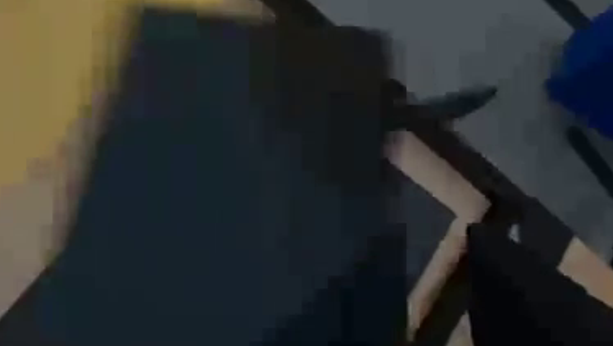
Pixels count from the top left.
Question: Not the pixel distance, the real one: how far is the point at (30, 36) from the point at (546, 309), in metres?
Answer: 0.413 metres.

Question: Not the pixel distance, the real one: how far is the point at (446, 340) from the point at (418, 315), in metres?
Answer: 0.030 metres.

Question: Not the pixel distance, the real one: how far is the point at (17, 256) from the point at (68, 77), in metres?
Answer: 0.124 metres.

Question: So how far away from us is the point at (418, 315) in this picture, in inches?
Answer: 16.4 inches.

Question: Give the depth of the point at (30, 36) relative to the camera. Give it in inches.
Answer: 15.6 inches.

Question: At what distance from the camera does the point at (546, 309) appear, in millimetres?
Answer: 65 millimetres.

